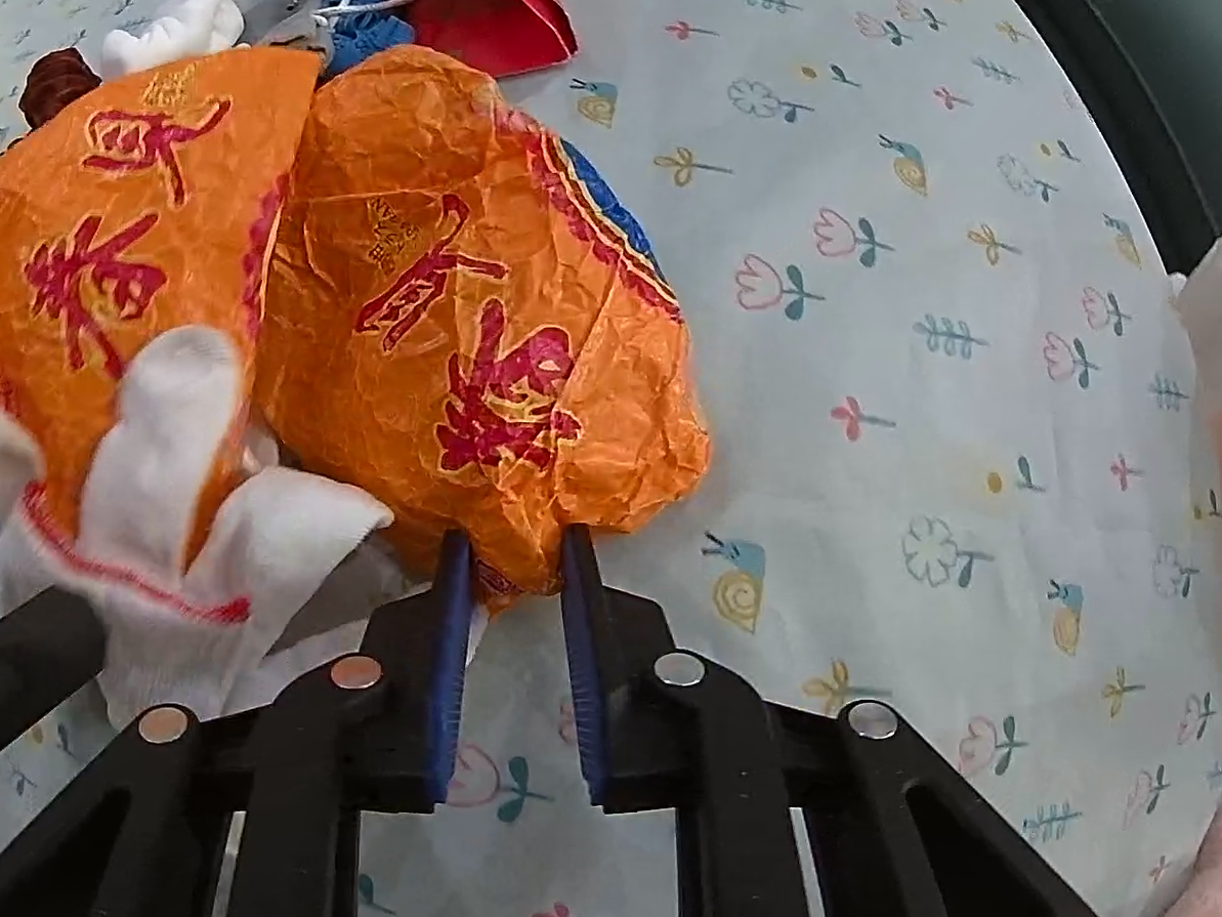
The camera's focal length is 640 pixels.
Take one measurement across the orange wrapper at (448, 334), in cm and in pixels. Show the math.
True size ≈ 8.4 cm
Edges: (300, 455), (615, 200)
Apparent size = √((615 - 300)² + (455 - 200)²) = 405 px
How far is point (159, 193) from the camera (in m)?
0.114
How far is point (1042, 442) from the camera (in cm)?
12.6
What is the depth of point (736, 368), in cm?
14.3
